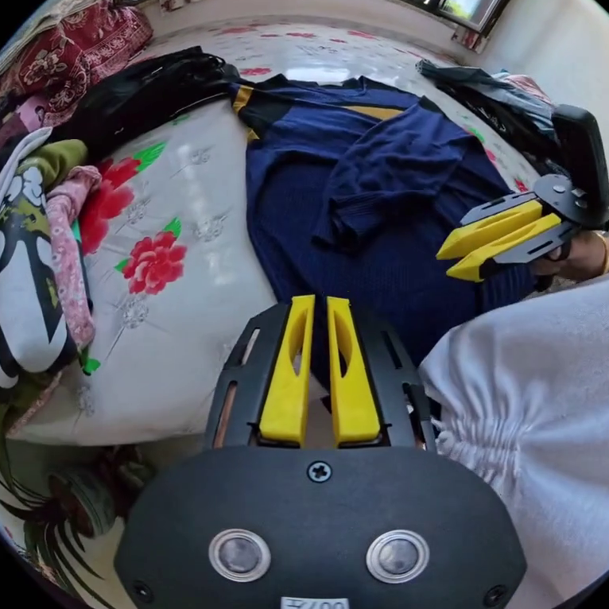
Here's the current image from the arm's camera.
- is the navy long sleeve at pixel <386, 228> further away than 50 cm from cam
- No.
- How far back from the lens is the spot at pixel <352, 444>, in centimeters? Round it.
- About 6 cm.
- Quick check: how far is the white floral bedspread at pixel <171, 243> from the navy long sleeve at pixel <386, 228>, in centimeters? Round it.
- About 24 cm.
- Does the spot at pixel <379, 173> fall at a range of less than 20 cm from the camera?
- No.
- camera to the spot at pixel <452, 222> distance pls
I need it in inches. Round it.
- About 9 in.
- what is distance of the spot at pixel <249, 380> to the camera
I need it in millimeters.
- About 77 mm.
